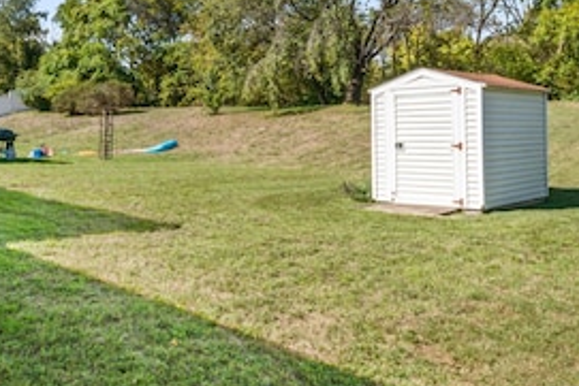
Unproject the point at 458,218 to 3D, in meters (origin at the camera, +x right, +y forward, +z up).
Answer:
(2.05, 8.57, -0.28)

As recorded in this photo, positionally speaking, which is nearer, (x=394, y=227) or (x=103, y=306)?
(x=103, y=306)

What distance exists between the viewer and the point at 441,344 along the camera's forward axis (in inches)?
163

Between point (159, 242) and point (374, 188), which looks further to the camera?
point (374, 188)

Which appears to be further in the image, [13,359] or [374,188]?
[374,188]

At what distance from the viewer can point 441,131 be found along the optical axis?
30.6 feet

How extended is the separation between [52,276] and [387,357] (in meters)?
2.64

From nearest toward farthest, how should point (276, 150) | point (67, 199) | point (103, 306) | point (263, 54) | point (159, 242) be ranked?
point (103, 306) < point (159, 242) < point (67, 199) < point (276, 150) < point (263, 54)

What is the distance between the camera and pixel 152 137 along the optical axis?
21.7 m

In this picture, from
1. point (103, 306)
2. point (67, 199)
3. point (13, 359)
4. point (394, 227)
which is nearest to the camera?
point (13, 359)

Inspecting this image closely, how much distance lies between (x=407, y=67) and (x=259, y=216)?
17295 mm

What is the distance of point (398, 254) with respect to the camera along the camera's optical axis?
6410 mm

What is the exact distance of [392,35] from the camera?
21.5 meters

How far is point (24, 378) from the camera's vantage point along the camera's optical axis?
10.8 ft

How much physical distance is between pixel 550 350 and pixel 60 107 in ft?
80.6

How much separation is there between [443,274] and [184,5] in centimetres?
2725

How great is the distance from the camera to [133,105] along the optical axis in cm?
2798

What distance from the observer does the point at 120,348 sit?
3746 millimetres

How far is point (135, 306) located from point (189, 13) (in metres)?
26.8

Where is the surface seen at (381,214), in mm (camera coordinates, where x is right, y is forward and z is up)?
(1152, 8834, -242)

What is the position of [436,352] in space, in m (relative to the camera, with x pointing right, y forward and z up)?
(0.82, 4.01, -0.88)

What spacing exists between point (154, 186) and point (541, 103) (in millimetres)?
6197

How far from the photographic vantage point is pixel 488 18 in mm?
24353
